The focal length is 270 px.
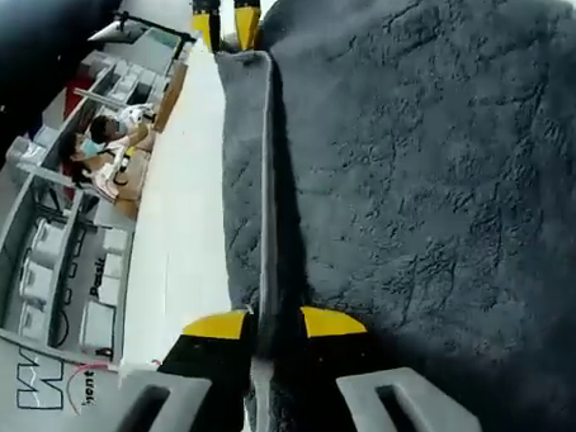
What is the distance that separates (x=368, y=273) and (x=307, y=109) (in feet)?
0.399

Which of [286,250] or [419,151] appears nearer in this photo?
[419,151]

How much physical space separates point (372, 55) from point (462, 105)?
0.074 m

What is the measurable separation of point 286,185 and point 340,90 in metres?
0.071

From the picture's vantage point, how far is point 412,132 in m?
0.107

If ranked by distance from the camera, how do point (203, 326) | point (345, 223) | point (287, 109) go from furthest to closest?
point (287, 109) > point (345, 223) > point (203, 326)

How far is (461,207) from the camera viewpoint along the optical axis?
0.082m

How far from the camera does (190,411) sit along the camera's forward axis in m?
0.046

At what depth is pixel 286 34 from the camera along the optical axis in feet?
0.738

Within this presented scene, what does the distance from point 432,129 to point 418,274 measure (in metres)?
0.059

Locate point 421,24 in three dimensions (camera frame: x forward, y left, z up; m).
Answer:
(0.104, -0.075, 0.100)

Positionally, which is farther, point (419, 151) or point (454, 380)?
point (419, 151)

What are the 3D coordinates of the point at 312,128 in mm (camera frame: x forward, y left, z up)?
(169, -17, 57)

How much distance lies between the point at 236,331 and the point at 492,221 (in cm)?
9.7

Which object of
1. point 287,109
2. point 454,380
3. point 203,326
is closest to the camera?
point 454,380

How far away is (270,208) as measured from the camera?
14.9cm

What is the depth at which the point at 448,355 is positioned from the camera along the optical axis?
7.1cm

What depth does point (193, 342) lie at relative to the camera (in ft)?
0.258

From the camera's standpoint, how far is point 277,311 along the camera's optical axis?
0.120 m

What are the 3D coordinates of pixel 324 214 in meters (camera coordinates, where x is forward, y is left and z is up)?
(0.145, -0.020, 0.001)

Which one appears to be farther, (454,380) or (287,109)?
(287,109)

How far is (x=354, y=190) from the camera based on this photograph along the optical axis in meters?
0.130

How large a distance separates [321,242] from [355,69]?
108 mm
